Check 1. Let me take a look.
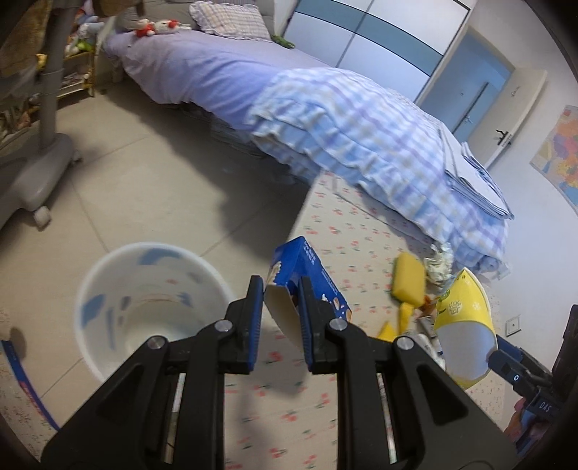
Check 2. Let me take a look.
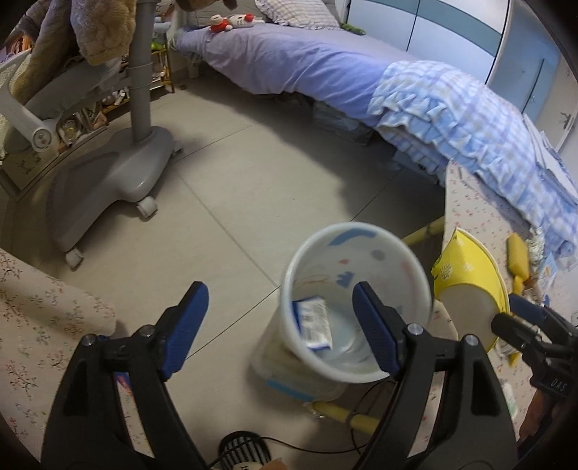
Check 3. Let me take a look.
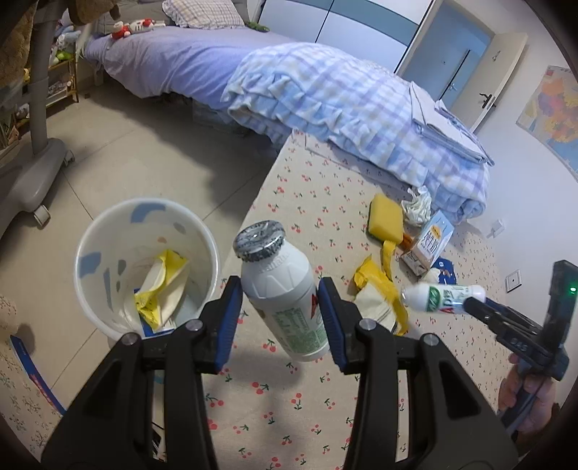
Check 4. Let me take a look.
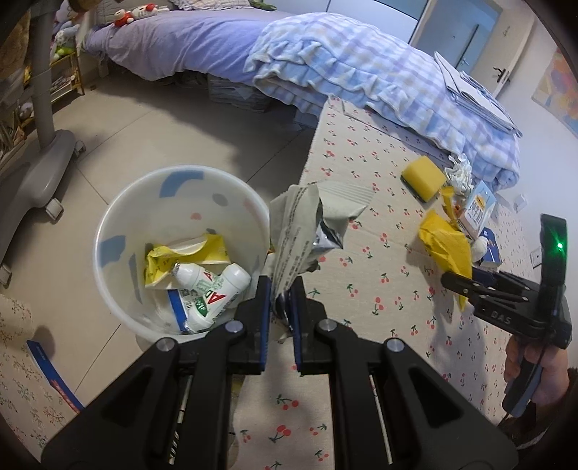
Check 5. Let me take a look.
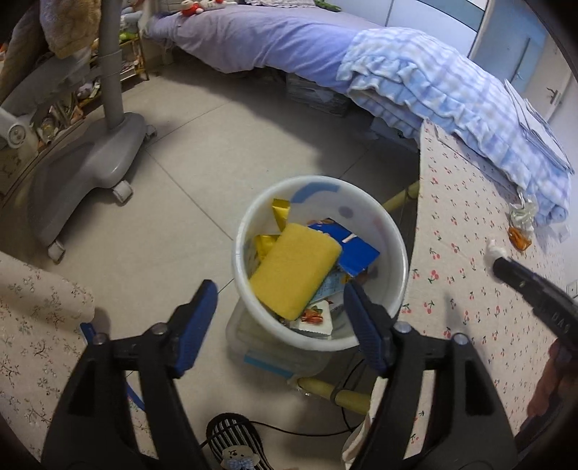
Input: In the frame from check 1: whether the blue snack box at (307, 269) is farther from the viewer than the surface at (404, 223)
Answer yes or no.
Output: no
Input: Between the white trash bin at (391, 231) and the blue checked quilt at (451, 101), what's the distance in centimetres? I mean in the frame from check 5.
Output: 36.6 centimetres
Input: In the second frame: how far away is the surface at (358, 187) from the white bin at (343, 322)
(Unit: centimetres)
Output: 50.7 centimetres
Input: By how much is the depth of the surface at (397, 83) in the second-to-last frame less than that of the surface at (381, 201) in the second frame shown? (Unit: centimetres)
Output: 38.5 centimetres
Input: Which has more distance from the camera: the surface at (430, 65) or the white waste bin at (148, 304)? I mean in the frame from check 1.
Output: the surface at (430, 65)
